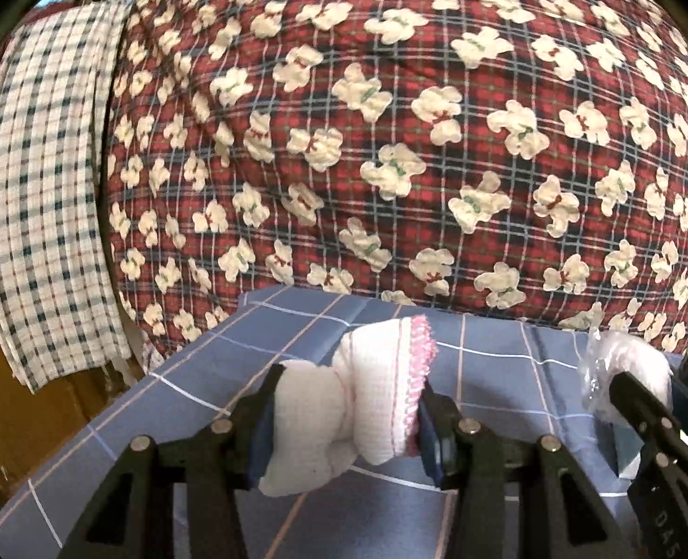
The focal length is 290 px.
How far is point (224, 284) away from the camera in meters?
0.506

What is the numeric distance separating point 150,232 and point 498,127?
0.644 metres

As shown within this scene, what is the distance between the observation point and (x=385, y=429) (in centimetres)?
8.7

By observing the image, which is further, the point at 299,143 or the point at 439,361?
the point at 299,143

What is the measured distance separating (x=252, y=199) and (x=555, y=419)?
0.493 meters

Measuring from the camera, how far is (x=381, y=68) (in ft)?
0.910

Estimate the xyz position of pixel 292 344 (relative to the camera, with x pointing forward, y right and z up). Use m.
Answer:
(0.297, -0.055, -0.069)

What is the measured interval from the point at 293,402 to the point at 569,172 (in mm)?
371

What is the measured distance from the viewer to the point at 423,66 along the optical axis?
0.261 metres

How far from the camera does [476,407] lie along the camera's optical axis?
0.213 metres

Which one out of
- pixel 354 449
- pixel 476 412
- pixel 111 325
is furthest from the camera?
pixel 111 325

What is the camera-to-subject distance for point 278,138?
346mm

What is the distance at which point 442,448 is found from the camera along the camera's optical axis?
0.067 metres

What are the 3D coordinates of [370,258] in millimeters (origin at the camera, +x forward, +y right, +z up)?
(395, 36, 29)

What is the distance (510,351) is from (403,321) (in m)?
0.258

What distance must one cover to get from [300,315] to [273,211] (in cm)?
17.5

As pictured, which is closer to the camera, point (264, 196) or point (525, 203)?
point (525, 203)

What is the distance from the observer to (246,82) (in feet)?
1.086

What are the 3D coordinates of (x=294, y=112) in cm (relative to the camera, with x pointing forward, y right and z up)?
(32.9, -6.5, 22.1)

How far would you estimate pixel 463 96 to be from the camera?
0.261 m

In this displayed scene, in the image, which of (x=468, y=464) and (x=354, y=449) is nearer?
(x=468, y=464)

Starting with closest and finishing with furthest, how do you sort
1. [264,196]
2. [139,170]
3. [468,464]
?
1. [468,464]
2. [264,196]
3. [139,170]

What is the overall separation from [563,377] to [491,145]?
0.275 metres
